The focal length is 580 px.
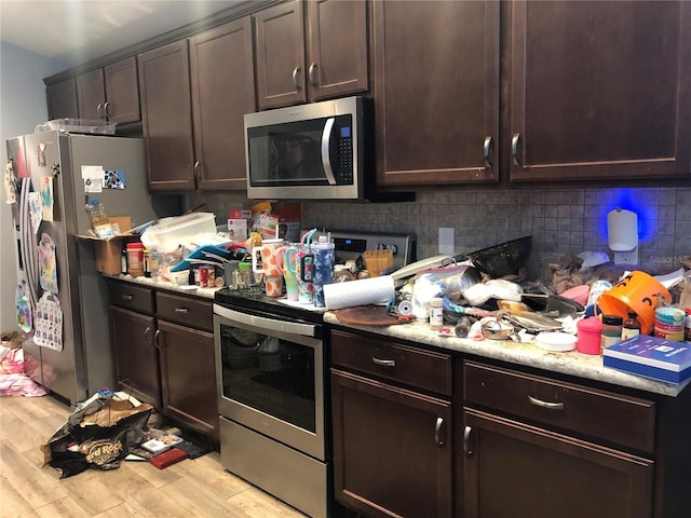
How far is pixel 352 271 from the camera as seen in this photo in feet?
8.30

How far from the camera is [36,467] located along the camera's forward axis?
2.79 metres

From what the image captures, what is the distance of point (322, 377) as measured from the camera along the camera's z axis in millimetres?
2154

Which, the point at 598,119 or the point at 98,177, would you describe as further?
the point at 98,177

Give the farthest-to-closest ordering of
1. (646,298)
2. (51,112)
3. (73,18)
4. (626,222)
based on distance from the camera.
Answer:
1. (51,112)
2. (73,18)
3. (626,222)
4. (646,298)

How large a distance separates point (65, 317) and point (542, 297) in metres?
2.71

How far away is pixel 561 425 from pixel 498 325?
33cm

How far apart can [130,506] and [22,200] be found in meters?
2.12

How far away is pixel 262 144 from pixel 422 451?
155 centimetres

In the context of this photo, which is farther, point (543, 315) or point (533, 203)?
point (533, 203)

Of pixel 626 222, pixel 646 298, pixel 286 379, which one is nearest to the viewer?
pixel 646 298

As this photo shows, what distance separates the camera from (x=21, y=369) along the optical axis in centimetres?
403

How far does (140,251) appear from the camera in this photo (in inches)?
125

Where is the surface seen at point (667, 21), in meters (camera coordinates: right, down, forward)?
(0.87, -0.64, 1.55)

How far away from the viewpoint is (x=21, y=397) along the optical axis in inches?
146

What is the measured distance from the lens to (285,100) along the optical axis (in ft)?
8.61

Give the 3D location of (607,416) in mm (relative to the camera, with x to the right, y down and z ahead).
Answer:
(660, 396, 1454)

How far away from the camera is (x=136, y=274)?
10.5 ft

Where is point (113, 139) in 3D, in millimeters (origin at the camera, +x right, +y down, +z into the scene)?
(-1350, -695, 3361)

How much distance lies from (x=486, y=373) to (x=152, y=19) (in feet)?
9.70

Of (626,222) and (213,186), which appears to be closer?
(626,222)

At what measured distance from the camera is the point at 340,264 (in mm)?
2674

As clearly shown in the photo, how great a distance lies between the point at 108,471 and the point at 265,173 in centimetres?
159
